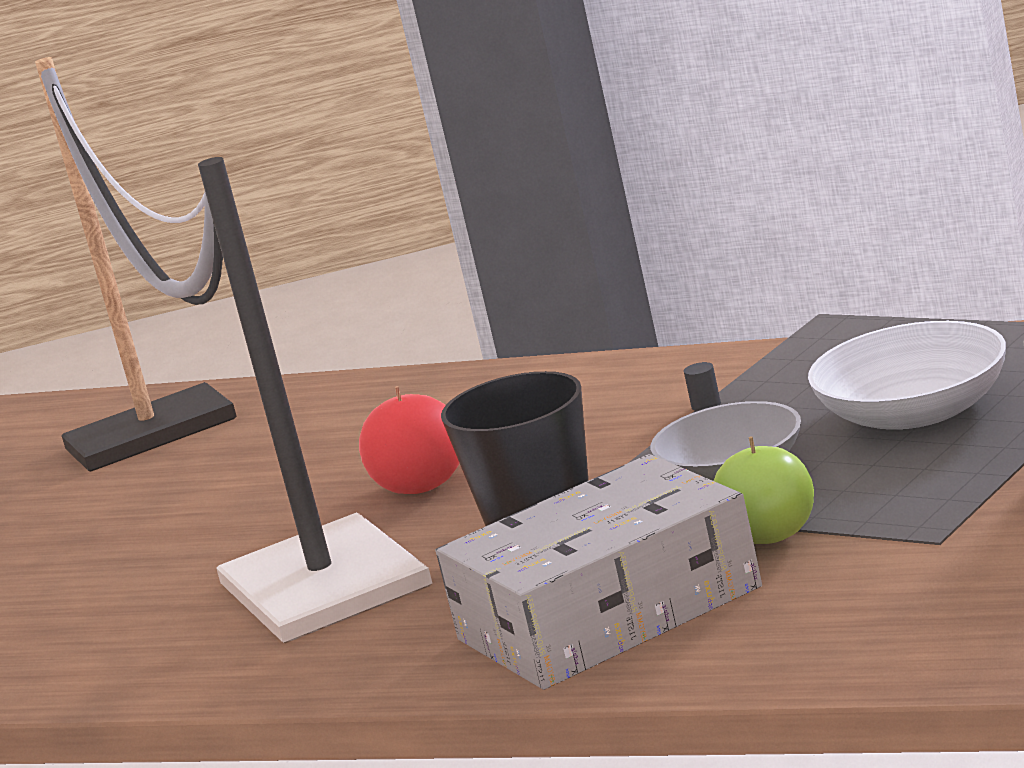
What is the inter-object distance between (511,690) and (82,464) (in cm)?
59.9

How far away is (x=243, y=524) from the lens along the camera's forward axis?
1996 millimetres

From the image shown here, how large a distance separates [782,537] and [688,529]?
93mm

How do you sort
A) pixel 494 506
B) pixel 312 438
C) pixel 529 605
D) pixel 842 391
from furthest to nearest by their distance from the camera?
1. pixel 312 438
2. pixel 842 391
3. pixel 494 506
4. pixel 529 605

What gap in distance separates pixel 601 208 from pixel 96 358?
5.527ft

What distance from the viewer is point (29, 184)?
17.503 ft

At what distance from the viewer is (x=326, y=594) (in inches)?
71.61

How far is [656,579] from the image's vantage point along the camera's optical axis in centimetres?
168.7

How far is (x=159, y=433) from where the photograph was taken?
216.9 cm

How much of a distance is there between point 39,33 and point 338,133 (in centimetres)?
57.2

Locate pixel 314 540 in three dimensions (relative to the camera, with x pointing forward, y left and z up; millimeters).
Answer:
(1849, 126, -100)

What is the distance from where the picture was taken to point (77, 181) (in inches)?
83.56

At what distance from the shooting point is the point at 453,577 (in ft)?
5.643

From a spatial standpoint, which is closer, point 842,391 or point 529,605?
point 529,605

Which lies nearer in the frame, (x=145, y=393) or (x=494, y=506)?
(x=494, y=506)

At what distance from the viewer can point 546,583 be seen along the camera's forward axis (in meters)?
1.650

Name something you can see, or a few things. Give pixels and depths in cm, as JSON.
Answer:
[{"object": "bowl", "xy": [725, 434], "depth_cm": 192.2}, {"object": "box", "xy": [599, 569], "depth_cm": 166.6}]

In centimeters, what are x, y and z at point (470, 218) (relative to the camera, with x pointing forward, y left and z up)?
(385.8, 5.5, 22.0)
